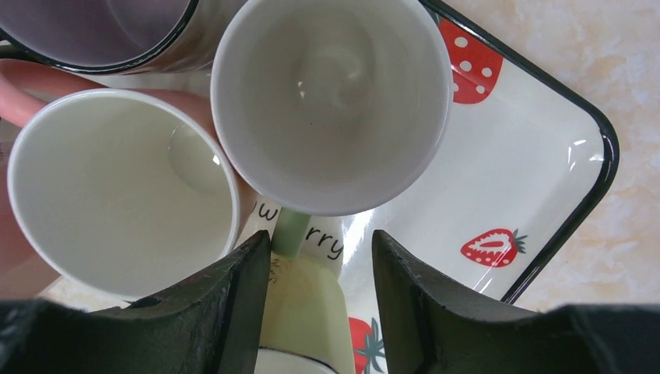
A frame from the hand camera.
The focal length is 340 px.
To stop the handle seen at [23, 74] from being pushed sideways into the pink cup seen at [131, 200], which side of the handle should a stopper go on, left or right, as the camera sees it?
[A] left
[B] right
[B] right
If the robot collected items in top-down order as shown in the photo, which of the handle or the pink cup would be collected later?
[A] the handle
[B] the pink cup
[B] the pink cup
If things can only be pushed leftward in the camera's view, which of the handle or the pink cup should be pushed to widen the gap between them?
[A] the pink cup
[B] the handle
[B] the handle
